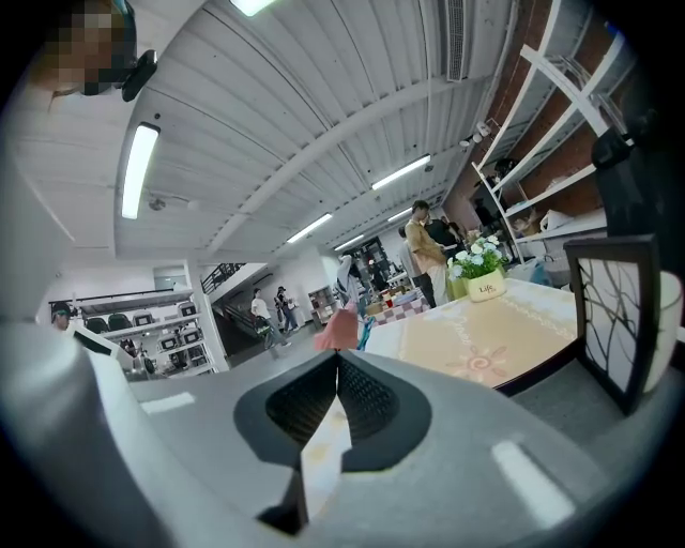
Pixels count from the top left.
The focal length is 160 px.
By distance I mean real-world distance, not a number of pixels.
spatial distance the point at (354, 152) to the point at (255, 275): 4.62 meters.
distance from camera to the point at (255, 275): 5.02 meters.
the point at (386, 140) distance to camera: 2.16 meters.
nearer of the point at (201, 217) and the point at (224, 227): The point at (201, 217).
farther one between the point at (302, 187) and the point at (354, 152): The point at (302, 187).
the point at (214, 221) distance from lens: 2.35 meters.
